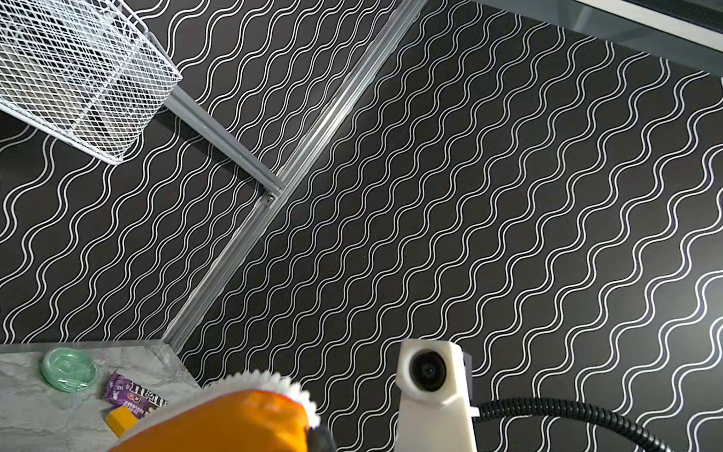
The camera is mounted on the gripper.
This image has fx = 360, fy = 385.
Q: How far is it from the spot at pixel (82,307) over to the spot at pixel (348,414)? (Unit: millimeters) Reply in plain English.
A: Just about 490 mm.
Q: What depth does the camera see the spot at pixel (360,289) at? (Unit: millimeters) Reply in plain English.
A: I'd estimate 699 mm.
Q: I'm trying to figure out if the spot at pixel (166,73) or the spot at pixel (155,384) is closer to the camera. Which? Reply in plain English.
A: Pretty sure it's the spot at pixel (166,73).
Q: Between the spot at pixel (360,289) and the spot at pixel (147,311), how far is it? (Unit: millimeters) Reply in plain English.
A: Just about 428 mm.
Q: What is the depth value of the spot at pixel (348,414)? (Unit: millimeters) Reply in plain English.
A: Depth: 648 mm.
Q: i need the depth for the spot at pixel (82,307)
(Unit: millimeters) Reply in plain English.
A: 523 mm or so.
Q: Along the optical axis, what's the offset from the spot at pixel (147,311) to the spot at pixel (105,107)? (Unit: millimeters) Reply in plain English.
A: Approximately -374 mm.
